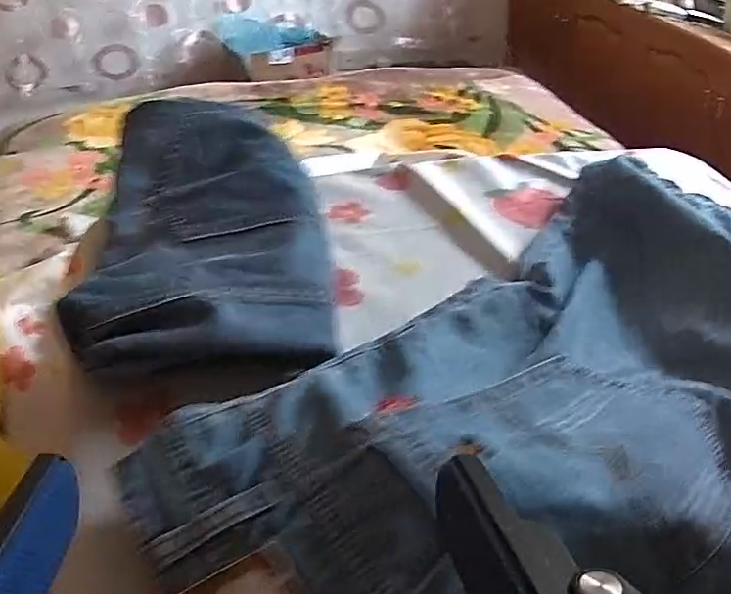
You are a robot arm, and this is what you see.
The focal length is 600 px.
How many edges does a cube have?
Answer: A cube has 12 edges.
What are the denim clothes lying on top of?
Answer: A white sheet with red flowers
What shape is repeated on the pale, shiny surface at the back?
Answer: Circles or rings
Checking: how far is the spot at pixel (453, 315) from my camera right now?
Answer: 342 mm
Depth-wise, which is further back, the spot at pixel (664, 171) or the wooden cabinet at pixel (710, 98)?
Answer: the wooden cabinet at pixel (710, 98)
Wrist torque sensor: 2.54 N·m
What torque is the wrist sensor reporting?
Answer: The wrist sensor is reporting a torque of 2.54 N·m.
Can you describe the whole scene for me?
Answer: Denim clothing lies on flower-printed fabric, with one piece folded up and another spread out closer to the camera. Behind it are a patterned wall or curtain, a small box with something light blue on it, and brown wooden furniture. The tips of a gripper, one blue and one black, show at the bottom of the view.
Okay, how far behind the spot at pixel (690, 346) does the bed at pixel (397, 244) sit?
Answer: 119 mm
